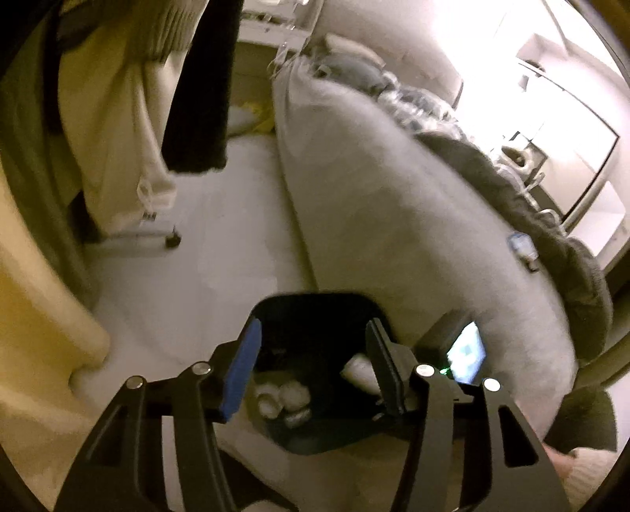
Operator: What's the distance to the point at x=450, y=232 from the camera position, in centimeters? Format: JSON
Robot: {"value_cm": 33.4}
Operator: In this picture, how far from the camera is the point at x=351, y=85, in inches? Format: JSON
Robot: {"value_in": 36.6}
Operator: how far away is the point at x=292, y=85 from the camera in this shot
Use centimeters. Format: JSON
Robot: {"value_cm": 96.6}
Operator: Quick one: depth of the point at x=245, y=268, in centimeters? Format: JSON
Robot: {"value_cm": 67.4}
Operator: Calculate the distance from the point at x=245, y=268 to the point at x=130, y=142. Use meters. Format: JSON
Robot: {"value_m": 0.485}
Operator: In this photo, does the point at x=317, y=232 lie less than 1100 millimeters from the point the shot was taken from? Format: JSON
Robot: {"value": true}
